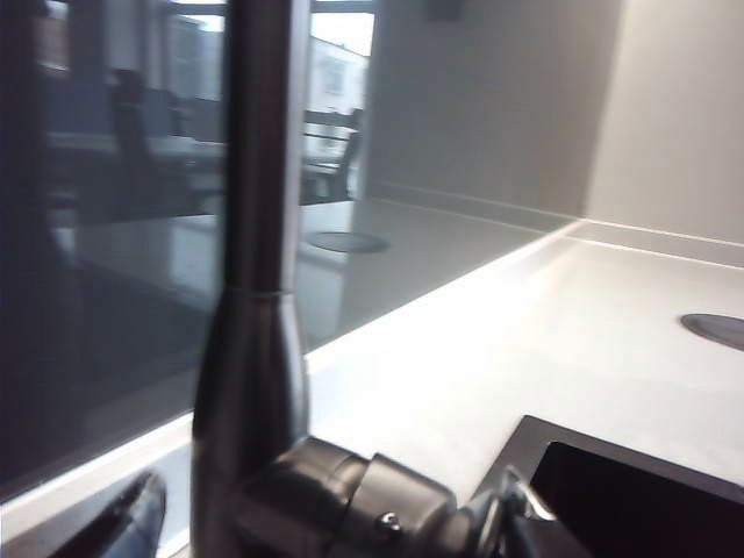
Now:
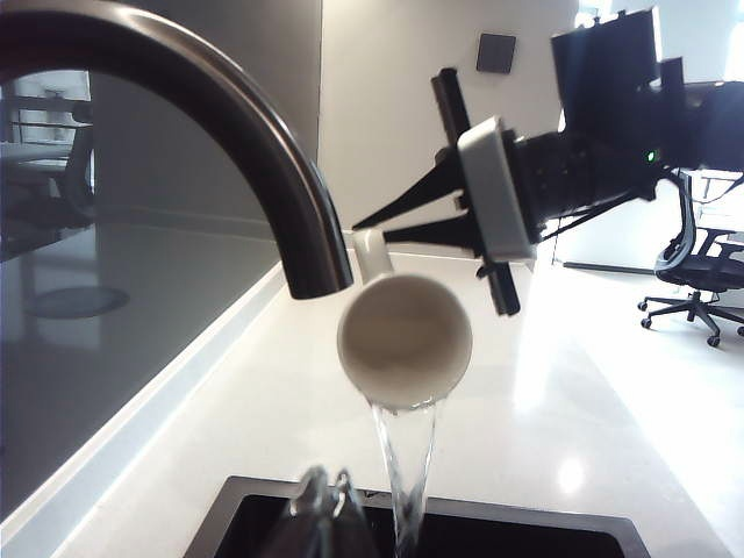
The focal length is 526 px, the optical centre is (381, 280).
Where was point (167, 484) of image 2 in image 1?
[445, 404]
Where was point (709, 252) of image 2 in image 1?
out of view
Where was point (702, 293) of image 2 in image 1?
out of view
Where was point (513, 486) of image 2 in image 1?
out of view
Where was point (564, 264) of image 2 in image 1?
out of view
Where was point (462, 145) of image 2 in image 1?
out of view
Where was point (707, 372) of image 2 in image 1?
out of view
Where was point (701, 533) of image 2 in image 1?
out of view
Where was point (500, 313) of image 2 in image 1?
out of view
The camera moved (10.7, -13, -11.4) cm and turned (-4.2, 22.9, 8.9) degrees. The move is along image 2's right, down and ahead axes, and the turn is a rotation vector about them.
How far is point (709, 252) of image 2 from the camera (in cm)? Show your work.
In image 1: out of view, so can't triangulate
Depth by eye ≈ 324.5 cm
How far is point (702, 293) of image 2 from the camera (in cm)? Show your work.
In image 1: out of view, so can't triangulate
Depth by eye ≈ 336.3 cm
